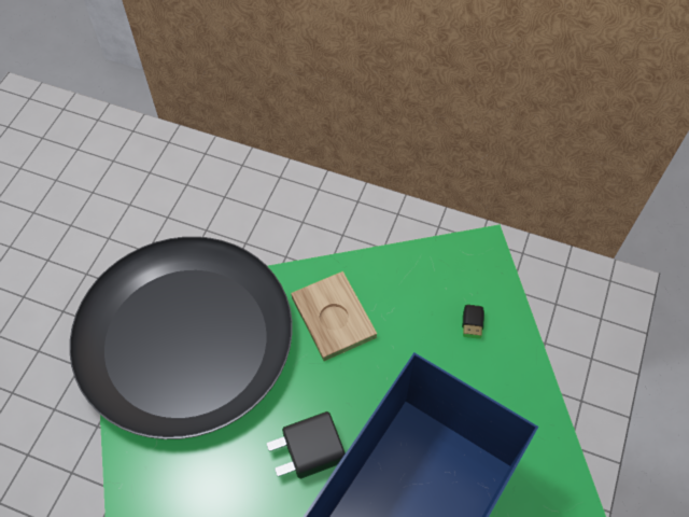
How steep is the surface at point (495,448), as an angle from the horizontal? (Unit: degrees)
90
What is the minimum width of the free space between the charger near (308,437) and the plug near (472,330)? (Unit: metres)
0.14
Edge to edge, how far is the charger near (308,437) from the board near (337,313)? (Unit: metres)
0.05
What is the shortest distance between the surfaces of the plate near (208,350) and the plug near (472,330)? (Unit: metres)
0.15
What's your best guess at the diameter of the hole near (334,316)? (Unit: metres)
0.03
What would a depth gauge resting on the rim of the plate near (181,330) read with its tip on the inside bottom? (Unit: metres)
0.02
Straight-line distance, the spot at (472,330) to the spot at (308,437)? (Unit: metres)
0.18
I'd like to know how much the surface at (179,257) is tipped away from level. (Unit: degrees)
29
